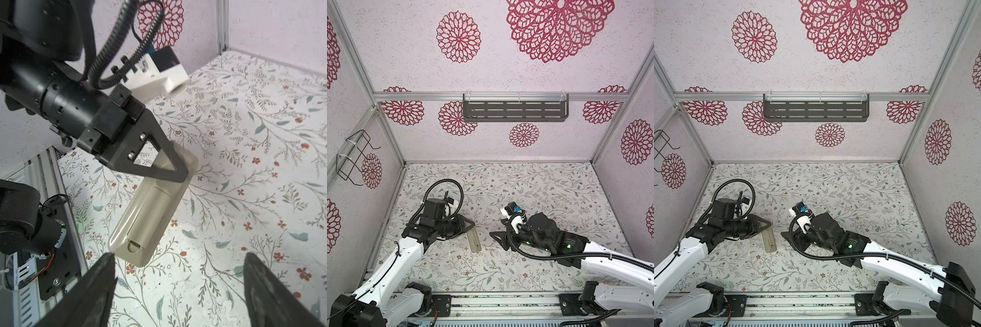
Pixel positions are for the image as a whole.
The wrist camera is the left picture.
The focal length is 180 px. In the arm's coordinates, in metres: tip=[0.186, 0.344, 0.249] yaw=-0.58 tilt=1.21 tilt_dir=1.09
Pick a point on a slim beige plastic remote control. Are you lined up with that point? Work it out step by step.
Slim beige plastic remote control: at (151, 209)
Spot straight below the gripper: (219, 308)
Error right in the picture ≈ -0.046 m
Error up in the picture ≈ 0.068 m
Picture right, in the arm's axes = (cos(yaw), sin(yaw)) = (cos(-0.58), sin(-0.58)) = (0.836, -0.548)
Picture up, in the arm's axes = (-sin(yaw), cos(yaw)) = (0.548, 0.836)
Move = error right · picture right + error up · picture up = -0.046 · (0.836, -0.548) + 0.068 · (0.548, 0.836) = (-0.001, 0.082) m
Target = tip + move = (0.186, 0.344) + (-0.001, 0.082) = (0.185, 0.426) m
Length of the move = √((-0.001)² + 0.082²) = 0.082 m
Lined up (within 0.02 m)? 0.082 ≥ 0.02, so no
